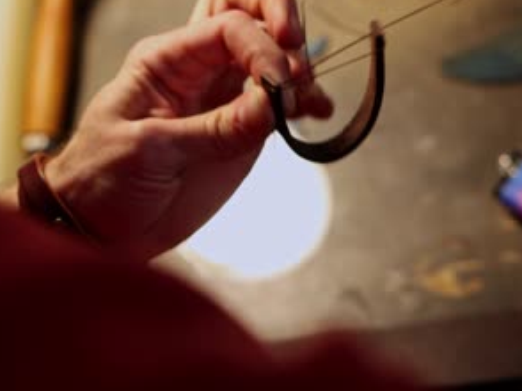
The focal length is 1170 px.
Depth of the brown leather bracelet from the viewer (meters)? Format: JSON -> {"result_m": 0.623}
